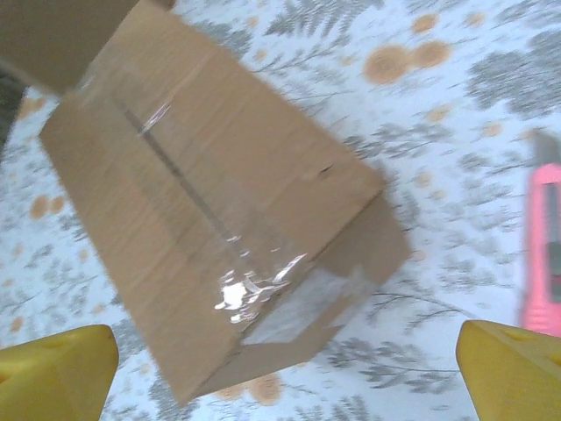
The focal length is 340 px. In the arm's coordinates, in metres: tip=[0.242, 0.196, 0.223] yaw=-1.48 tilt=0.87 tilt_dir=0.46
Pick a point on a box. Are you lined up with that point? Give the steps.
Box: pixel (201, 210)
Spot straight below the gripper: (386, 336)
Error right in the image ≈ -0.062 m
Error up in the image ≈ 0.062 m
Image right, in the arm's axes = (cos(yaw), sin(yaw)) = (cos(-1.48), sin(-1.48)) = (0.091, -0.996)
Image up, in the arm's axes = (-sin(yaw), cos(yaw)) = (0.996, 0.091)
Move = error right × image right + error up × image up = -0.062 × (0.091, -0.996) + 0.062 × (0.996, 0.091) = (0.056, 0.067) m
New position = tip + move = (0.242, 0.196) + (0.056, 0.067) = (0.298, 0.263) m
Distance to move = √(0.056² + 0.067²) = 0.087 m
Lined up (within 0.02 m)? 0.087 ≥ 0.02, so no
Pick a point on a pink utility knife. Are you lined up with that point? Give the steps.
Pink utility knife: pixel (545, 253)
Spot straight below the gripper: (386, 336)
Error right in the image ≈ 0.121 m
Error up in the image ≈ 0.054 m
Image right, in the arm's axes = (cos(yaw), sin(yaw)) = (cos(-1.48), sin(-1.48)) = (0.091, -0.996)
Image up, in the arm's axes = (-sin(yaw), cos(yaw)) = (0.996, 0.091)
Move = error right × image right + error up × image up = 0.121 × (0.091, -0.996) + 0.054 × (0.996, 0.091) = (0.065, -0.116) m
New position = tip + move = (0.242, 0.196) + (0.065, -0.116) = (0.307, 0.080) m
Distance to move = √(0.065² + (-0.116)²) = 0.133 m
Lined up (within 0.02 m)? 0.133 ≥ 0.02, so no
